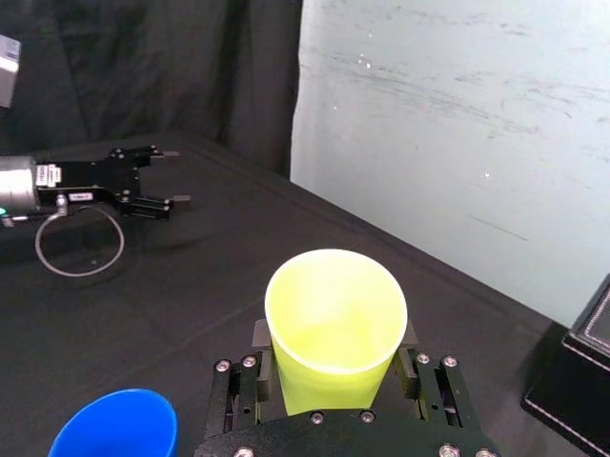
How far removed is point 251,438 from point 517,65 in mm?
685

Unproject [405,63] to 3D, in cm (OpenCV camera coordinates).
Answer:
(19.2, -34.0, 74.0)

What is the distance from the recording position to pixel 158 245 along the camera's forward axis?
1.631ft

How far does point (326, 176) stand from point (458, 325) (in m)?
0.66

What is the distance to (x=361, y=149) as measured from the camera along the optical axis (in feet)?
2.92

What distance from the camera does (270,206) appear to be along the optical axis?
24.15 inches

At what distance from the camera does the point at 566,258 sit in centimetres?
63.2

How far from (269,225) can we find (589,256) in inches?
20.52

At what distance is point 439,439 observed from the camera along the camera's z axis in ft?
0.38

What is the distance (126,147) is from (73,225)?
31.4cm

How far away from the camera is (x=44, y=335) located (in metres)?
0.36

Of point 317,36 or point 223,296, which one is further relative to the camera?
point 317,36

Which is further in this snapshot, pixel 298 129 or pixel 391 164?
pixel 298 129

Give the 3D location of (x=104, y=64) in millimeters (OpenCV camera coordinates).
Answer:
(-402, -335, 730)

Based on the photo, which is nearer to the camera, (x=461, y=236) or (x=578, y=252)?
(x=578, y=252)

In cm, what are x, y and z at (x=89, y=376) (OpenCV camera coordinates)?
(-19.2, 12.4, 32.4)

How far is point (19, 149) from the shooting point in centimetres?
71.2

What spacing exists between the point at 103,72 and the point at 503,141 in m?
0.77

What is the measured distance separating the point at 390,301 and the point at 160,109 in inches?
32.33

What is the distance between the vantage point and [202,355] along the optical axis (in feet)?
1.16

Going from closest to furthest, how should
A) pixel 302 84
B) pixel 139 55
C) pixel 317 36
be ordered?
pixel 139 55
pixel 317 36
pixel 302 84

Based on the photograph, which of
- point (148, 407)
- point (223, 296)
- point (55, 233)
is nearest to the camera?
point (148, 407)

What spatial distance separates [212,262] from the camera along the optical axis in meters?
0.47
